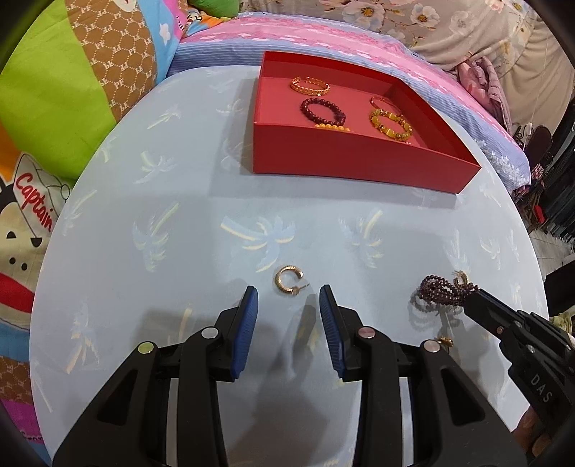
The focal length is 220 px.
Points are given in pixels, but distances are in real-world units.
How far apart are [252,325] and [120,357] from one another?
9.6 centimetres

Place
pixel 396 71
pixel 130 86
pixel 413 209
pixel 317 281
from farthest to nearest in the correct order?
1. pixel 396 71
2. pixel 130 86
3. pixel 413 209
4. pixel 317 281

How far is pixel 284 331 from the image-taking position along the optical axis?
0.401 feet

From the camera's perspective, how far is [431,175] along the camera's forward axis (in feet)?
0.595

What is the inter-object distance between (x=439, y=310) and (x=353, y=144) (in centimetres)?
14.7

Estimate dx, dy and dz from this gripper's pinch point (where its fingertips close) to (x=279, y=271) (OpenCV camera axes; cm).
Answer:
(-0.5, -1.1, 0.8)

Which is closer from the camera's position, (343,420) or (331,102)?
(343,420)

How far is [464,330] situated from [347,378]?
14.8 cm

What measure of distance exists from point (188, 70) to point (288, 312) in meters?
0.455

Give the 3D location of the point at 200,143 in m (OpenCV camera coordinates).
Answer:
(-0.085, -0.088, 0.193)

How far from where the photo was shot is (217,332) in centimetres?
7.7

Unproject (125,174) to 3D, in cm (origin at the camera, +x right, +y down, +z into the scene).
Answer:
(-15.4, -5.6, 16.4)

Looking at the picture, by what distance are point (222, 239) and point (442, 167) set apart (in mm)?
209

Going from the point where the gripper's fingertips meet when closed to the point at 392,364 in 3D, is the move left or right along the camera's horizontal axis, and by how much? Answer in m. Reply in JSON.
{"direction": "right", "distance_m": 0.035}

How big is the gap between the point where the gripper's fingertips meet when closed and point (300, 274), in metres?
0.016

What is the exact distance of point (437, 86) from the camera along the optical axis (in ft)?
1.417

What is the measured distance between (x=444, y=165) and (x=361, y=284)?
0.145 metres

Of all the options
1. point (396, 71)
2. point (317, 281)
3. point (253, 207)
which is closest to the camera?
point (317, 281)

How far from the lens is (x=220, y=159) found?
0.604 ft

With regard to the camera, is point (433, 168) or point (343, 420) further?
point (433, 168)

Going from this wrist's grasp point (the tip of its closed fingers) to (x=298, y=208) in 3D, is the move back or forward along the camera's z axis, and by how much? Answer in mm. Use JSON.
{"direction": "forward", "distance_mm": 37}

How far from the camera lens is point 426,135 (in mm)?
251

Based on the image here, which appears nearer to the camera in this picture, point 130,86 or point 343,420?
point 343,420

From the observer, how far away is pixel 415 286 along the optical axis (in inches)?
5.77

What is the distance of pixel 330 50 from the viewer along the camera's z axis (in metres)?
0.356

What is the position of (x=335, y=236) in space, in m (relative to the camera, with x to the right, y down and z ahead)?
(0.035, 0.002, 0.159)

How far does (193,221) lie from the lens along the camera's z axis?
0.150 metres
